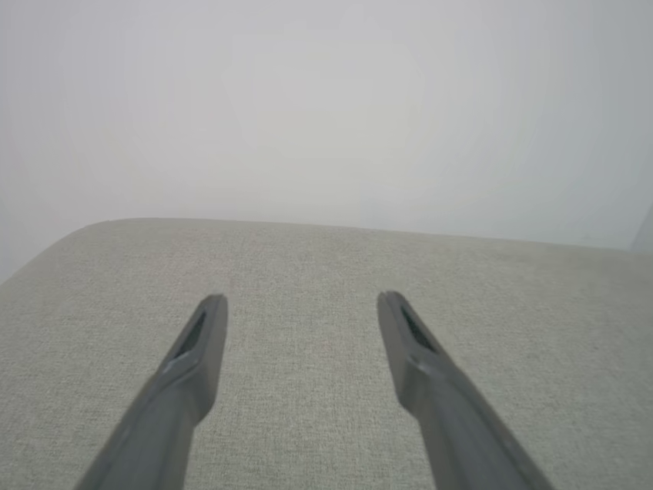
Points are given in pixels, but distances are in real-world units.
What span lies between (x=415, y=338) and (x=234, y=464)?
0.190 metres

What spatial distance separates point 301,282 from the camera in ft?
1.285

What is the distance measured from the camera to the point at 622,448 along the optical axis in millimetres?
256

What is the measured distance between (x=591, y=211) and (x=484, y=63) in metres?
0.390

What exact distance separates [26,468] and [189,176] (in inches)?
22.10

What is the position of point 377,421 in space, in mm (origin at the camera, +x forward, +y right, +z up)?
(255, 34, -117)

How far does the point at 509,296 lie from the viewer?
0.399 metres

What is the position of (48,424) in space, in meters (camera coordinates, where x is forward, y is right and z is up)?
(0.231, -0.179, -0.116)

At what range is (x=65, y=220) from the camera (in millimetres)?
721

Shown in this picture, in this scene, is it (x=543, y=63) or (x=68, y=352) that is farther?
(x=543, y=63)

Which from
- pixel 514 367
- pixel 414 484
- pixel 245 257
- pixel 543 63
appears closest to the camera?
pixel 414 484

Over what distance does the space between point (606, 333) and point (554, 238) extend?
0.509m

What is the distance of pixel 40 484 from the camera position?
0.200 m

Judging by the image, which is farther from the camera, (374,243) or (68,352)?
(374,243)

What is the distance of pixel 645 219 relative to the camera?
835mm

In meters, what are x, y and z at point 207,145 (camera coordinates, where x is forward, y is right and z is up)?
(0.674, -0.215, 0.179)

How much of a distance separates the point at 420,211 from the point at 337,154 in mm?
202

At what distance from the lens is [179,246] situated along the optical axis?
0.451 m

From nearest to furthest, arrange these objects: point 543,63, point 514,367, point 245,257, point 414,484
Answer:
point 414,484
point 514,367
point 245,257
point 543,63

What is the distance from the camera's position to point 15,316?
32.9 centimetres

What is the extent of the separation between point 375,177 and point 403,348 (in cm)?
66.5

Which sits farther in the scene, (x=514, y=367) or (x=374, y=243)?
(x=374, y=243)

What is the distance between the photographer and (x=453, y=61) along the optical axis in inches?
25.07
